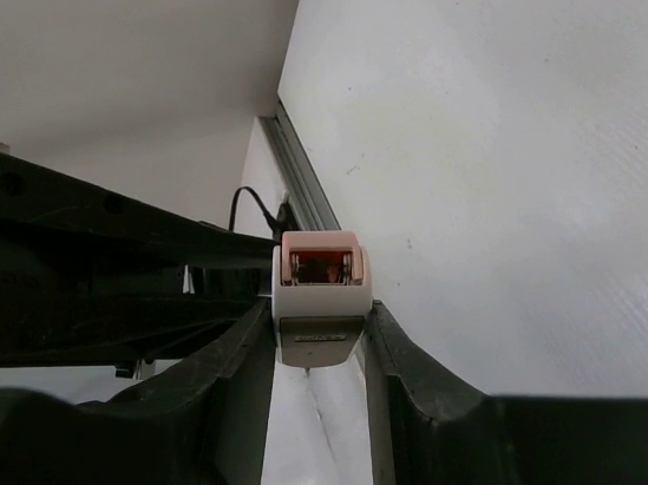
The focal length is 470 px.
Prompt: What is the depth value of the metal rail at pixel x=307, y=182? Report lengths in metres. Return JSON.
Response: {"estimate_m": 0.604}

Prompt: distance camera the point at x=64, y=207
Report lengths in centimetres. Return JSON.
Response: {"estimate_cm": 16.5}

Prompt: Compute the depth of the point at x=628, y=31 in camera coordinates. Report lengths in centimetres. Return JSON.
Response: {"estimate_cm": 22.2}

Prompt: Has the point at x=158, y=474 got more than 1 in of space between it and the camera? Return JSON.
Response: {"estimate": true}

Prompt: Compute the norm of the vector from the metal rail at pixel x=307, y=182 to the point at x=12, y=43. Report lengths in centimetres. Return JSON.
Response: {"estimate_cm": 40.6}

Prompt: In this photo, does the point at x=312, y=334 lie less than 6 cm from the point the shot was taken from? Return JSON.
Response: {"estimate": false}

